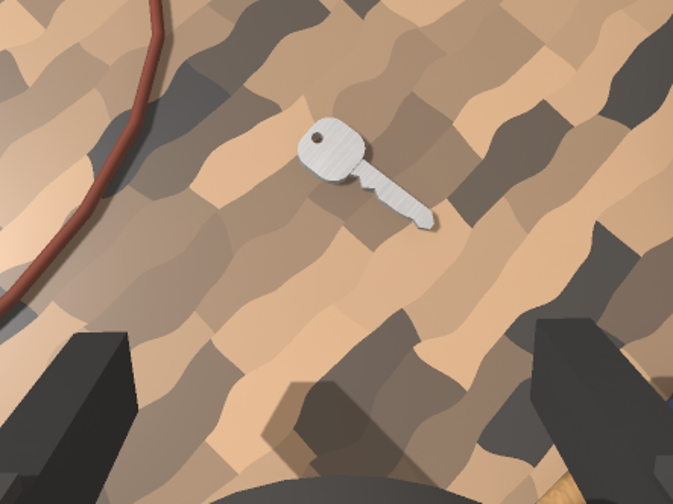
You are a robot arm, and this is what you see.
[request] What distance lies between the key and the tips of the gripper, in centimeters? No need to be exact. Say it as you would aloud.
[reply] Eight centimetres.
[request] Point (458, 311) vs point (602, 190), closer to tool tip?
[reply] Point (458, 311).
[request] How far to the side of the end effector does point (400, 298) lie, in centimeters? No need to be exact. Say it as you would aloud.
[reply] Right two centimetres.
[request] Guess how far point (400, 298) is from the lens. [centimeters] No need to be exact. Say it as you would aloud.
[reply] Nineteen centimetres.
